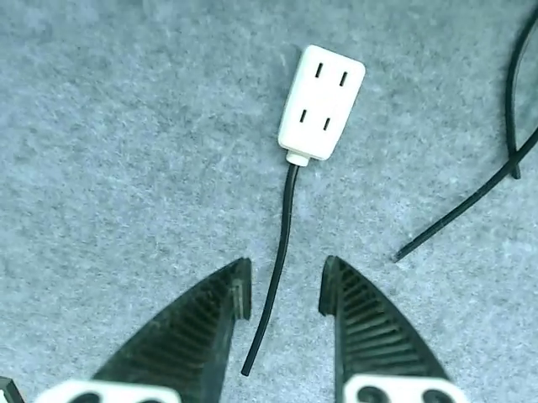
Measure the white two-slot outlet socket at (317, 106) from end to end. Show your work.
True size ≈ 5.7 cm
Edge pixels: (296, 164), (337, 53)
Size in the image = √((337 − 296)² + (164 − 53)²) = 118 px
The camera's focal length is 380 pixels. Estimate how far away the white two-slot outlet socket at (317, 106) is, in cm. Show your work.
Depth = focal length × true size / size in the image = 380 × 5.7 / 118 = 18.4 cm
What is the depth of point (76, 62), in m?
0.191
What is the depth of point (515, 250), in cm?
22.5
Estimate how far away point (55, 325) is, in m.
0.239
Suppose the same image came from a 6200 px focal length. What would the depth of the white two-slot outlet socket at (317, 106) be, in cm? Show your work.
Depth = focal length × true size / size in the image = 6200 × 5.7 / 118 = 299.5 cm
